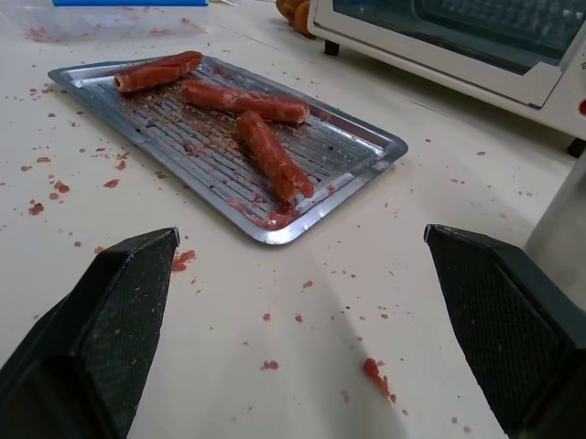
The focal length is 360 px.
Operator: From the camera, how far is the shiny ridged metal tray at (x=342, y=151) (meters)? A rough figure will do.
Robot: That's 0.26 meters.
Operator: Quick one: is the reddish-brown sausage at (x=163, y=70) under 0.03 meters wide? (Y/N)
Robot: Y.
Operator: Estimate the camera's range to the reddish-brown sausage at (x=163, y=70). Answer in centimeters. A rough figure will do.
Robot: It's about 29 centimeters away.
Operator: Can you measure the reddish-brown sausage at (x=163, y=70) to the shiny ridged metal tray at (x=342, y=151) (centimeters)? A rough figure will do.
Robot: I'd say 16 centimeters.
